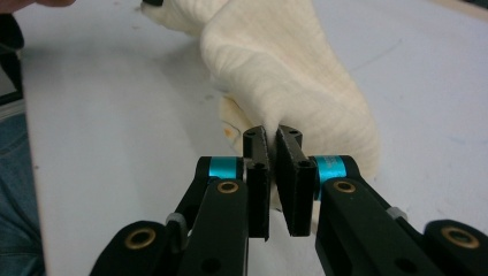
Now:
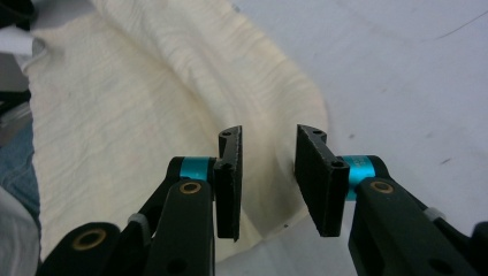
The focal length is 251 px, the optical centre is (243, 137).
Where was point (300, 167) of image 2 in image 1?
on the gripper
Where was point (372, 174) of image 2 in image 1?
on the gripper
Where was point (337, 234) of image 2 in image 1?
on the gripper
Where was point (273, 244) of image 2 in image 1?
hidden
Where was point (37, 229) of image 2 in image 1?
out of view
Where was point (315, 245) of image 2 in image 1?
hidden
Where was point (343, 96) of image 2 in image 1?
hidden
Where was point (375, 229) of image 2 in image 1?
on the gripper
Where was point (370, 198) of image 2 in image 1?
on the gripper
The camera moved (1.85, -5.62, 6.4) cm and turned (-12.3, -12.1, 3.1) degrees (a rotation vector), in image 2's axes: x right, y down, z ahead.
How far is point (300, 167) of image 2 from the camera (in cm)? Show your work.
Match in image 1: it moves with the camera, so can't triangulate
Depth by eye ≈ 9.9 cm
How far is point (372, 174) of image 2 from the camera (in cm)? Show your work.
Match in image 1: it moves with the camera, so can't triangulate
Depth by eye ≈ 7.6 cm
